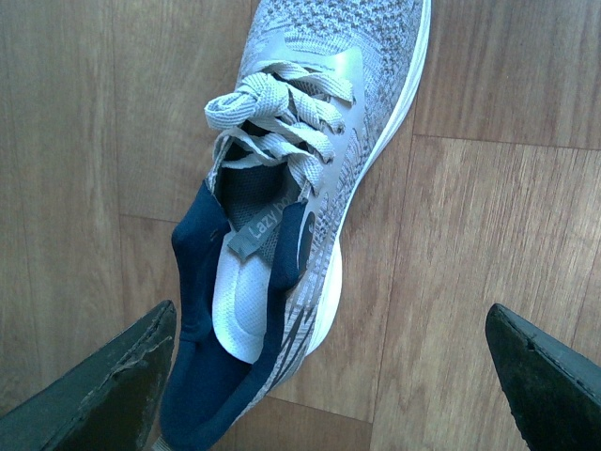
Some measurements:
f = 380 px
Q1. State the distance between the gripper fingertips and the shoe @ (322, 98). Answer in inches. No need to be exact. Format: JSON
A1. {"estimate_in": 4}

